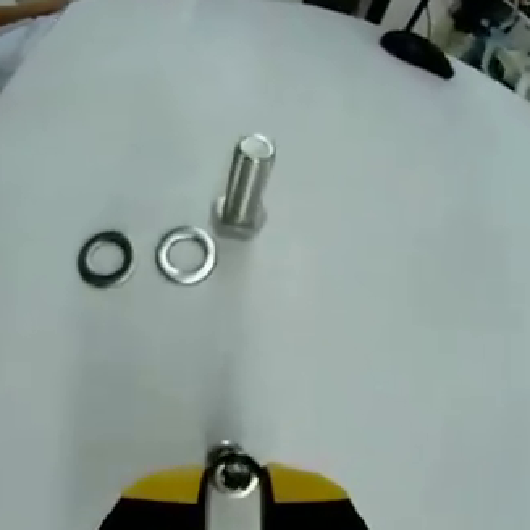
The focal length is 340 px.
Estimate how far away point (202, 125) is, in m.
0.222
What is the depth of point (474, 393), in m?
0.190
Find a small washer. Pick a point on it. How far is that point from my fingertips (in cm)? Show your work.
Where the fingertips would meet: pixel (234, 473), depth ≈ 12.5 cm
Small washer: pixel (185, 233), depth ≈ 19.6 cm
Ahead = object depth − fingertip depth = 19.6 − 12.5 = 7.1 cm
Right of the fingertips ≈ -2.7 cm
Down from the fingertips ≈ -11.1 cm
Total distance = √(ahead² + right² + down²) = √(7.1² + (-2.7)² + (-11.1)²) = 13.5 cm
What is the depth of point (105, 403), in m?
0.168
